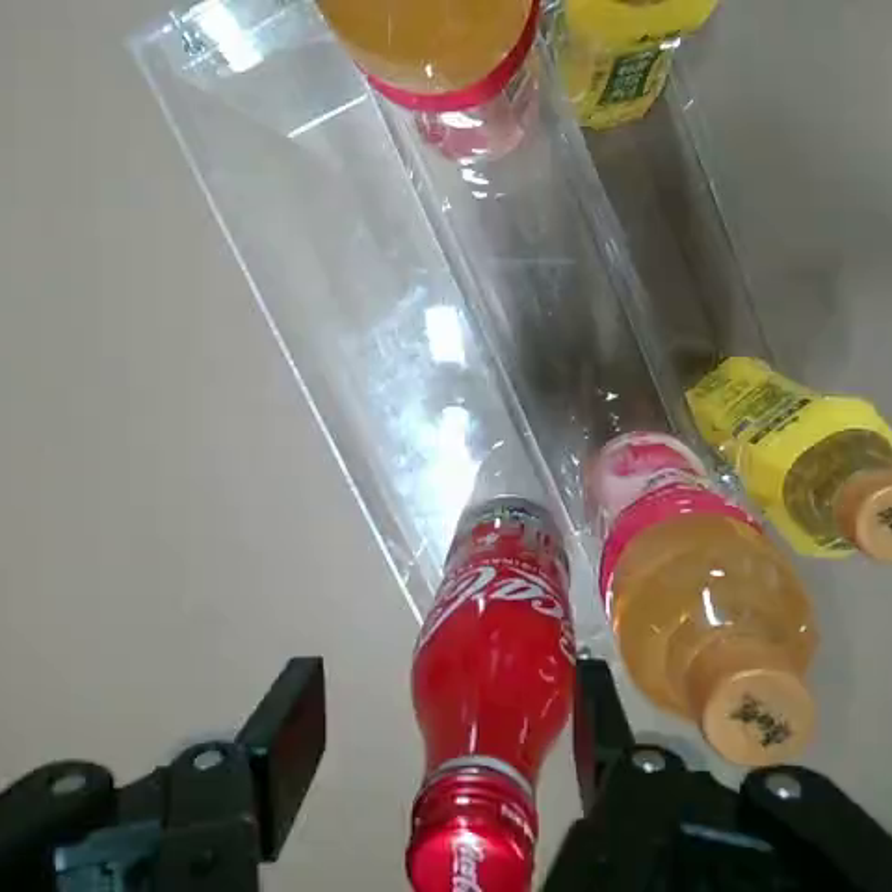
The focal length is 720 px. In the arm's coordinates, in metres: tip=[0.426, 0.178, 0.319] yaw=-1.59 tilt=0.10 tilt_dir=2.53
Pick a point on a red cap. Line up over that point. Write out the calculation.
Red cap: pixel (472, 853)
Where the gripper would land: (493, 516)
Gap right in the image ≈ 0.006 m (measured parallel to the ground, though from here the point appears left of the landing spot)
Gap up in the image ≈ -0.028 m
Image right, in the arm's axes = (cos(yaw), sin(yaw)) = (cos(-1.59), sin(-1.59)) = (-0.019, -1.000)
Image up, in the arm's axes = (-sin(yaw), cos(yaw)) = (1.000, -0.019)
Move = gap right · image right + gap up · image up = 0.006 · (-0.019, -1.000) + (-0.028) · (1.000, -0.019) = (-0.028, -0.005) m
Goal = tip + move = (0.426, 0.178) + (-0.028, -0.005) = (0.398, 0.173) m
Distance to move = √((-0.028)² + (-0.005)²) = 0.028 m
Already lined up (within 0.02 m)? 0.028 ≥ 0.02, so no
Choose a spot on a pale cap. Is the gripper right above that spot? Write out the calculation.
Pale cap: pixel (757, 714)
Where the gripper would land: (493, 516)
Gap right in the image ≈ 0.074 m
Gap up in the image ≈ -0.022 m
Image right, in the arm's axes = (cos(yaw), sin(yaw)) = (cos(-1.59), sin(-1.59)) = (-0.019, -1.000)
Image up, in the arm's axes = (-sin(yaw), cos(yaw)) = (1.000, -0.019)
Move = gap right · image right + gap up · image up = 0.074 · (-0.019, -1.000) + (-0.022) · (1.000, -0.019) = (-0.023, -0.074) m
Goal = tip + move = (0.426, 0.178) + (-0.023, -0.074) = (0.403, 0.104) m
Distance to move = √((-0.023)² + (-0.074)²) = 0.077 m
Lined up (within 0.02 m)? 0.077 ≥ 0.02, so no
